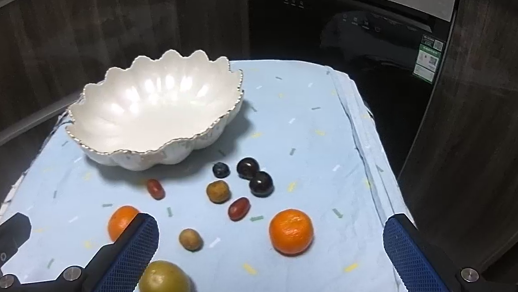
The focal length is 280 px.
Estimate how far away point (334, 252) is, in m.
0.26
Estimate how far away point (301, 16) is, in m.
0.64
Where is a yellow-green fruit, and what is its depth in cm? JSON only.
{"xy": [165, 285], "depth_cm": 19.3}
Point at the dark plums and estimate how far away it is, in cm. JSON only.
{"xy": [259, 178], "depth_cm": 31.3}
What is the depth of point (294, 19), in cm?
65.9
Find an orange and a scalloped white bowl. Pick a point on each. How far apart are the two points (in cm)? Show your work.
Orange: pixel (291, 232), depth: about 24.7 cm
Scalloped white bowl: pixel (142, 153), depth: about 28.8 cm
Difference in the image plane: about 17.9 cm
Depth difference = 28.8 - 24.7 = 4.1 cm
Straight-line distance = sqrt(difference in the image plane^2 + depth difference^2) = sqrt(17.9^2 + 4.1^2) = 18.4 cm
